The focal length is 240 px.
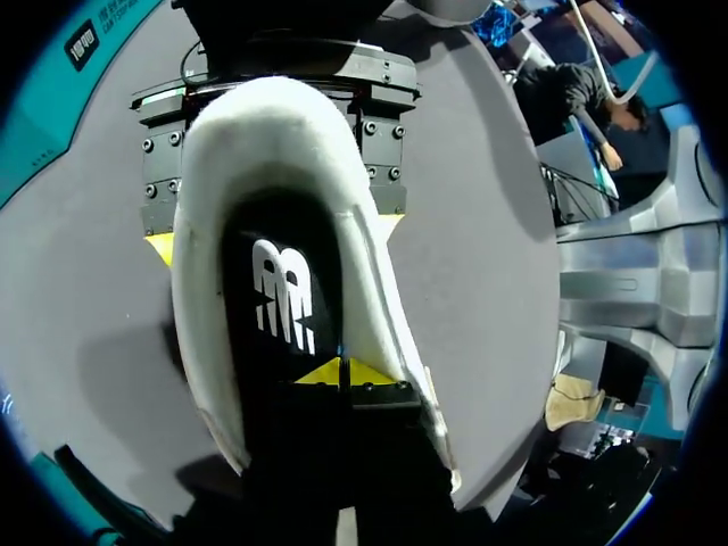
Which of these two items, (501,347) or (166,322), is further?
(501,347)

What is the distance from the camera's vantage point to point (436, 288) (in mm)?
188

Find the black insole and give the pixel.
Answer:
(286, 308)

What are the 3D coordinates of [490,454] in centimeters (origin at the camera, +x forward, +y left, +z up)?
(22.1, -18.7, -25.2)

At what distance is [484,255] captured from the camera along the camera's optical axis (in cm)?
20.8

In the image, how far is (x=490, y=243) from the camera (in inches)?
8.34

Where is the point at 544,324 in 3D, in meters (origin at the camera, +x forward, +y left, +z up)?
(0.249, -0.258, -0.072)

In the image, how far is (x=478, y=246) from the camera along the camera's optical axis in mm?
205

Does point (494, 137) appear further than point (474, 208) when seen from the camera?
Yes

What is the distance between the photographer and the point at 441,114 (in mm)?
200

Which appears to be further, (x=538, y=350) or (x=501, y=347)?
(x=538, y=350)

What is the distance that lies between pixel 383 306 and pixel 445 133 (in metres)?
0.205

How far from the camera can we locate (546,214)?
10.17 inches

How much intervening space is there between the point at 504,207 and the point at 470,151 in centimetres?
7.1

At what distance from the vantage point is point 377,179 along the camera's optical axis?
0.104 m

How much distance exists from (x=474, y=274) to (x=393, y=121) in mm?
159

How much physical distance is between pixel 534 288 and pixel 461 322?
0.137 metres

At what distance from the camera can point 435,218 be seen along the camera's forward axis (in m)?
0.190
